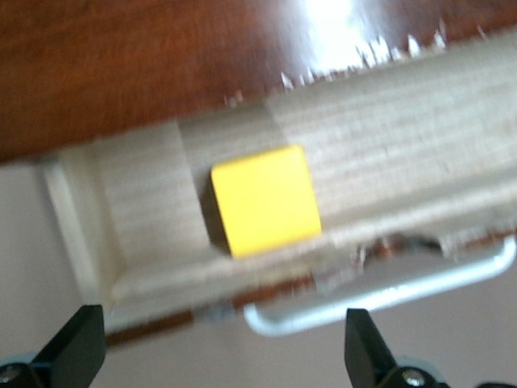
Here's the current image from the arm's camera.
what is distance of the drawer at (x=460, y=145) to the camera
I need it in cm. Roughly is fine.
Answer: Approximately 27 centimetres
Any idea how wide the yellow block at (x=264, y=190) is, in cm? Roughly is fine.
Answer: Approximately 5 centimetres
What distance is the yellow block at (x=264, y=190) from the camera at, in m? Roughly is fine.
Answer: Approximately 0.22 metres
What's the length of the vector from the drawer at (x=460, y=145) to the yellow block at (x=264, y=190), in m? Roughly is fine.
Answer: Approximately 0.14 metres
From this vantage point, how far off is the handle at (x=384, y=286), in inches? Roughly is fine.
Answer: Approximately 10 inches
